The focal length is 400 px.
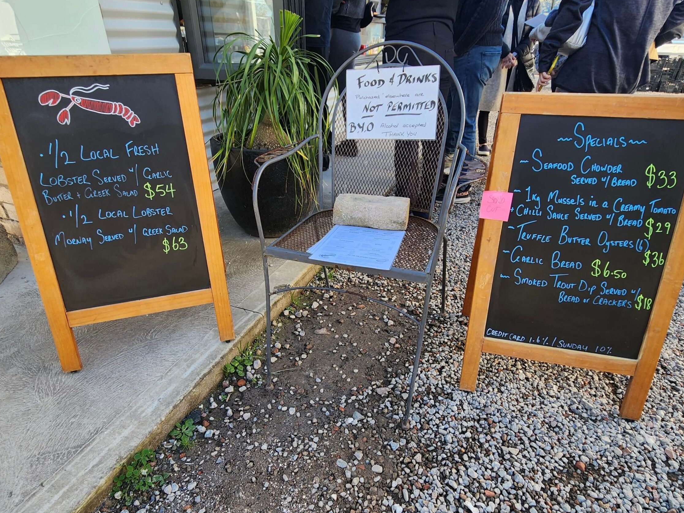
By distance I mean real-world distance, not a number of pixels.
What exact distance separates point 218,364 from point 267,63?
161cm

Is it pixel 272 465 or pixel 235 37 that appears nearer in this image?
pixel 272 465

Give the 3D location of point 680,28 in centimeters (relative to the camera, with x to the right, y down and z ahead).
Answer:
(191, -129, 225)

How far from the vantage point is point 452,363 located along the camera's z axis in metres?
1.80

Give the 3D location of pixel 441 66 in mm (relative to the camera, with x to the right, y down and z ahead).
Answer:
(617, -1180, 2471)

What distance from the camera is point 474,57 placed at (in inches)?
132

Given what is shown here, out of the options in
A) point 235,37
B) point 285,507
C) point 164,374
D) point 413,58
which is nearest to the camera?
point 285,507

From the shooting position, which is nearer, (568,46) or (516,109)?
(516,109)

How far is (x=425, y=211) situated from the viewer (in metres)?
2.09

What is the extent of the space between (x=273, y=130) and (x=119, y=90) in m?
1.10

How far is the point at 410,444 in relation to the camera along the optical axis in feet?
4.73

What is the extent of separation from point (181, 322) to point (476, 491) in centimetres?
139

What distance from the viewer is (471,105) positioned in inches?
135

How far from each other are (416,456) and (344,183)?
133cm

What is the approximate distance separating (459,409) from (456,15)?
2617 millimetres

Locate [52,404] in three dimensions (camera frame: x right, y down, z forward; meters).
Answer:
(-1.05, 0.54, 1.46)

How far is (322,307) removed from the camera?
2.19 meters

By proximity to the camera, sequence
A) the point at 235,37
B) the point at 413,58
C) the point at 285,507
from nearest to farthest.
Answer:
the point at 285,507 → the point at 413,58 → the point at 235,37

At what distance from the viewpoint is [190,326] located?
6.07ft

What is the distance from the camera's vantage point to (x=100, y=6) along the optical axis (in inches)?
85.3

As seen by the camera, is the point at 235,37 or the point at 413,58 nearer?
the point at 413,58

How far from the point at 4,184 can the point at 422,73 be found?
7.69 feet

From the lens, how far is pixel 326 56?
126 inches
